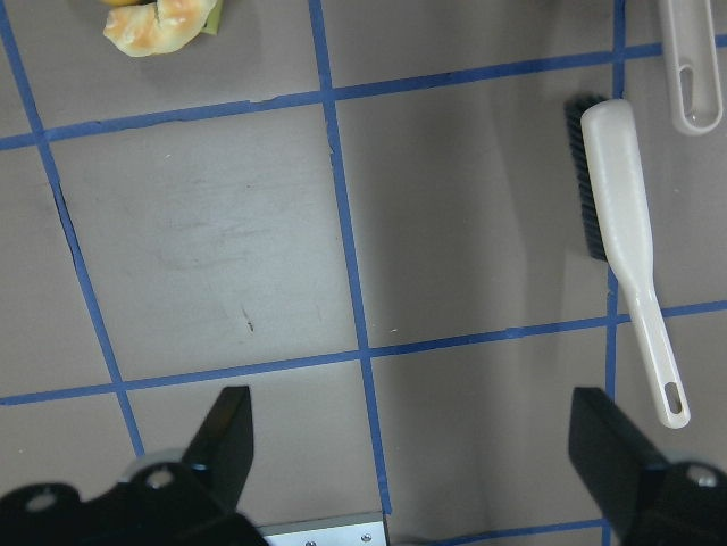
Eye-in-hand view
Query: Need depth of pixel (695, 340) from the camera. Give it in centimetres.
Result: 52.0 centimetres.
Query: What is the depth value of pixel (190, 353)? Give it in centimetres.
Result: 50.3 centimetres.
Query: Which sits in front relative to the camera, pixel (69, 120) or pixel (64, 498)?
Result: Pixel (64, 498).
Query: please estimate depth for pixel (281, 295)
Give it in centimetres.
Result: 48.8 centimetres.
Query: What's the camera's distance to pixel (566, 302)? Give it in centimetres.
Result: 50.1 centimetres.
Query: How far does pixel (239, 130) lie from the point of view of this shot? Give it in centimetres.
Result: 44.1 centimetres.
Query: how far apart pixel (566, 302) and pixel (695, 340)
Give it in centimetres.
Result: 14.1 centimetres.
